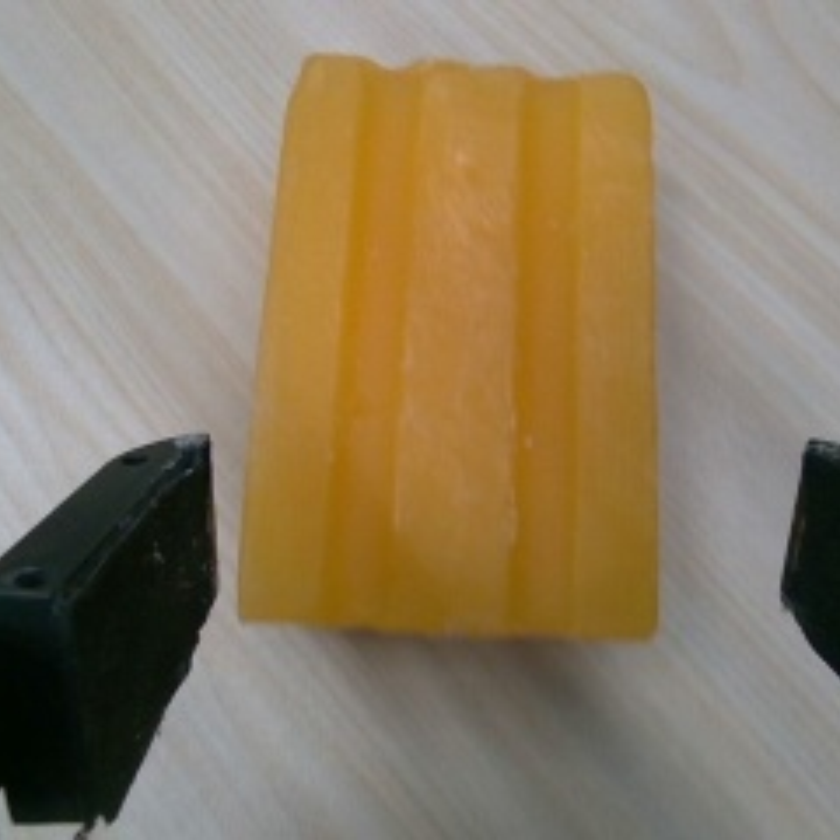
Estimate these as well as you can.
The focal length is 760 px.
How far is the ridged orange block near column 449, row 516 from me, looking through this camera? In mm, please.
127 mm
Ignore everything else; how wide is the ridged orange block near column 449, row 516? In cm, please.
6.8 cm
